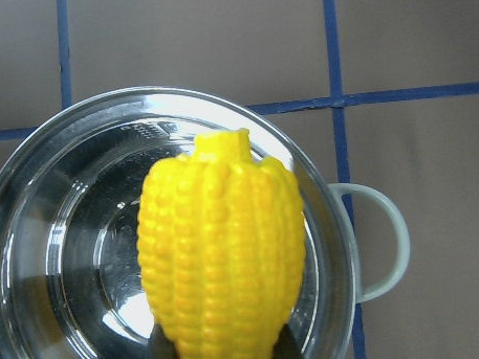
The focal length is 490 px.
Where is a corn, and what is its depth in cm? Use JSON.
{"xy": [221, 226], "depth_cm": 12.7}
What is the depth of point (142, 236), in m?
0.139
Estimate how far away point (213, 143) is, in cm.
13.7
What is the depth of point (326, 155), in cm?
41.4
